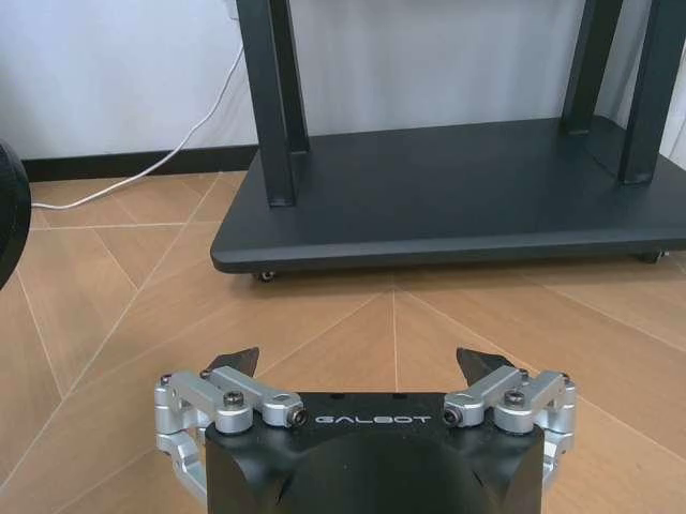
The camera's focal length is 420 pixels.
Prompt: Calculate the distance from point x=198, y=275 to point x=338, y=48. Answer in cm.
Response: 51.3 cm

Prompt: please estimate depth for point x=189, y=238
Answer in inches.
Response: 30.6 in

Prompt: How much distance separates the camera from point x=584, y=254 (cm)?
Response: 53.1 cm

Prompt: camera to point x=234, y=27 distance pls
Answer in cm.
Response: 80.8 cm

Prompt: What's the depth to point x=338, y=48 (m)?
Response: 0.816 m

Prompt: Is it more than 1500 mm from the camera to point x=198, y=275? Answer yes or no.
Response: No

